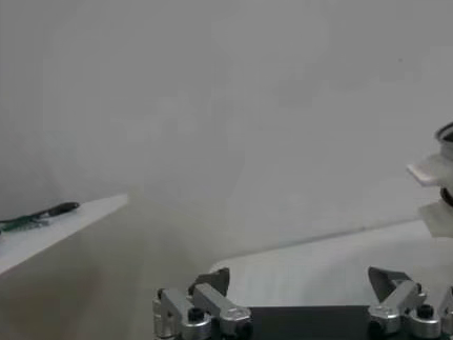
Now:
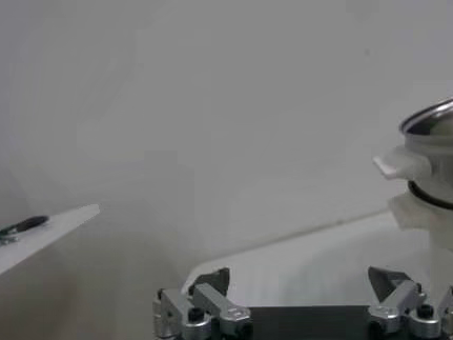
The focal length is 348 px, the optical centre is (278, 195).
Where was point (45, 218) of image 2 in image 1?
[76, 204]
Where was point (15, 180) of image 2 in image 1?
[49, 167]
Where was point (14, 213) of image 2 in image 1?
[46, 198]
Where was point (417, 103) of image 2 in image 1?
[450, 113]
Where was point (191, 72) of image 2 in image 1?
[225, 71]
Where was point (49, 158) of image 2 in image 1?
[83, 148]
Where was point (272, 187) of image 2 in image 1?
[297, 190]
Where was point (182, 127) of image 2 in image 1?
[212, 125]
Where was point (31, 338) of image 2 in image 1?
[52, 321]
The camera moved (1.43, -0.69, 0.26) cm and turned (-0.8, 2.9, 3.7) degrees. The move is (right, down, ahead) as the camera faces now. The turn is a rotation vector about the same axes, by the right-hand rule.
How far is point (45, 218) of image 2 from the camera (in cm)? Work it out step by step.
In image 1: (76, 204)
Lens distortion: small
Corrected for the turn = (76, 204) rotated by (0.8, -2.9, -3.7) degrees = (53, 213)
Shift in x = 53 − 45 = 8 px, too small to triangulate
Estimated depth ≈ 62.3 cm
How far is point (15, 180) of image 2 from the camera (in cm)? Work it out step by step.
In image 1: (49, 167)
Lens distortion: small
Corrected for the turn = (49, 167) rotated by (0.8, -2.9, -3.7) degrees = (21, 177)
Shift in x = 21 − 15 = 6 px, too small to triangulate
Estimated depth ≈ 75.9 cm
